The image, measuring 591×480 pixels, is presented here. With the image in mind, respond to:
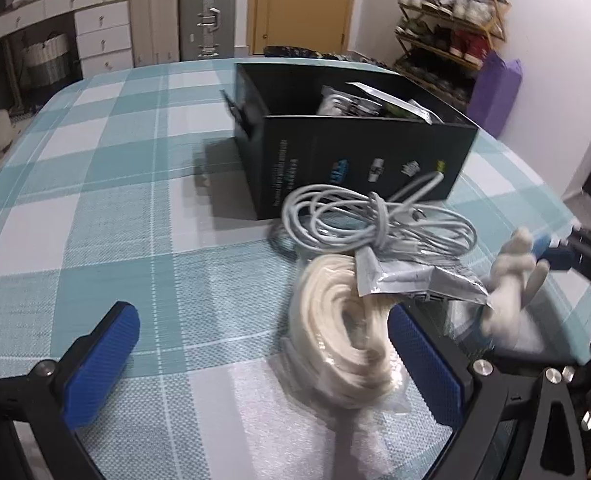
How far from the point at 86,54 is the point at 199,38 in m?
0.73

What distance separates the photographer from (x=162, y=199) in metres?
0.20

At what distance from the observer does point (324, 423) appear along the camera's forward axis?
0.12m

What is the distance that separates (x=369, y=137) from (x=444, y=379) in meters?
0.14

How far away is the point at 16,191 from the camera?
17.6 cm

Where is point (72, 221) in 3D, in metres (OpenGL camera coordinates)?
(-0.158, 0.011, -0.169)

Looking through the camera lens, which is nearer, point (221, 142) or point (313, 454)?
point (313, 454)

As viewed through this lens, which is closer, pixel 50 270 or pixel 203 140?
pixel 50 270

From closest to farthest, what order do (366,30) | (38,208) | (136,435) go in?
(136,435) → (38,208) → (366,30)

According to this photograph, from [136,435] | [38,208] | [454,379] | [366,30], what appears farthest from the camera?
[366,30]

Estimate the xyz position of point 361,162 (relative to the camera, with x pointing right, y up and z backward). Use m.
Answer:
(0.043, 0.049, -0.184)

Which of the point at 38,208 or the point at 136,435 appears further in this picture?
the point at 38,208

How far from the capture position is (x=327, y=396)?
11.4 centimetres

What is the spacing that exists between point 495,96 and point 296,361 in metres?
1.50

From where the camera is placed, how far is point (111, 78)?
1.249ft

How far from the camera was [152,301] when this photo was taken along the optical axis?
143 mm

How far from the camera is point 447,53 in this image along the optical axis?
1.19 meters

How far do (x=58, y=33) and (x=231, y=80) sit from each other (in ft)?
6.66

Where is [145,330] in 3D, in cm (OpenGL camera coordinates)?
(-7.4, -4.7, -13.2)

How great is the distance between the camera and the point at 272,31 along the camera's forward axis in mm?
1970

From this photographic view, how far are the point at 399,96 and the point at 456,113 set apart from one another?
0.08 m

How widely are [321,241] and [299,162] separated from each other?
0.157ft

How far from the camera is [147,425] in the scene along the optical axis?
0.328 ft
